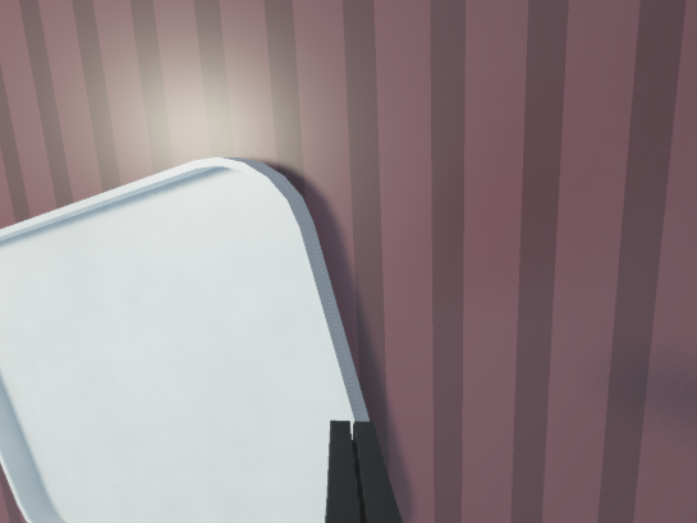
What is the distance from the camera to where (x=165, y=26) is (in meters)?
0.240

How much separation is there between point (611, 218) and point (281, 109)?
0.555 feet

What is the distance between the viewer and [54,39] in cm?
26.3

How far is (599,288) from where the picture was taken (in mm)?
206

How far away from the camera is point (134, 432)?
313 millimetres

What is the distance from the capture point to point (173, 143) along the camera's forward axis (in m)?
0.255

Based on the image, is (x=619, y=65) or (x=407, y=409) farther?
(x=407, y=409)

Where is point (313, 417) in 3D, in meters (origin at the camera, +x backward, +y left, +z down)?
(-0.265, 0.021, 0.095)

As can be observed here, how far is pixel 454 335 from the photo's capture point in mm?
231

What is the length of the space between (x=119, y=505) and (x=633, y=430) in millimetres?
354

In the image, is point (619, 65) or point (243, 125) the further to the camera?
point (243, 125)

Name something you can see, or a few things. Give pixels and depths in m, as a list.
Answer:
- tray [160, 367]: 0.292 m

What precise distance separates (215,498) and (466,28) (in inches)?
12.81

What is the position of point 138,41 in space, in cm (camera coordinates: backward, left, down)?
(-24.7, 12.1, -12.7)

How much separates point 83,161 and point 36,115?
0.046 meters

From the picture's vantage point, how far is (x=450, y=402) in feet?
0.787

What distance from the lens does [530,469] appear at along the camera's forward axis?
0.235 meters

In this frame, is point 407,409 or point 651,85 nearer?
point 651,85
